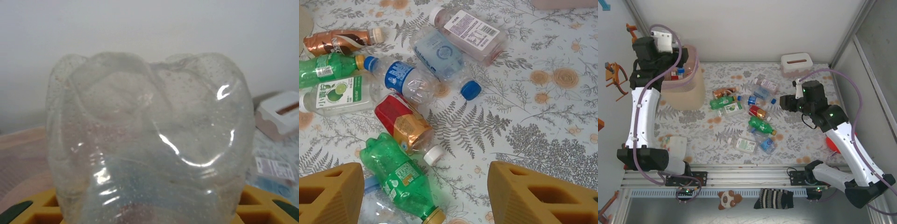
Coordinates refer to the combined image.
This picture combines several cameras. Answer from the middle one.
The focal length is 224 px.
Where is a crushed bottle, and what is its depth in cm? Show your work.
Location: (441, 59)
Edge pixels: (434, 76), (459, 51)
Size in the image = sqrt((459 - 434)^2 + (76 - 51)^2) = 35 px
Real size: about 6.0 cm
Depth = focal length * real size / size in the image = 224 * 6.0 / 35 = 38.4 cm
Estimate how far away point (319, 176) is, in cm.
7.7
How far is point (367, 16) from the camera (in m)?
0.545
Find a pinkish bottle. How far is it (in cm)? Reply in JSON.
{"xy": [469, 30], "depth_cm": 41.2}
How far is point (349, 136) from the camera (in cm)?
42.4
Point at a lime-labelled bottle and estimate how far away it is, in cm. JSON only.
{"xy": [339, 95], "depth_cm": 41.8}
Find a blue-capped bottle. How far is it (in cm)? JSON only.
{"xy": [404, 78], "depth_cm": 38.1}
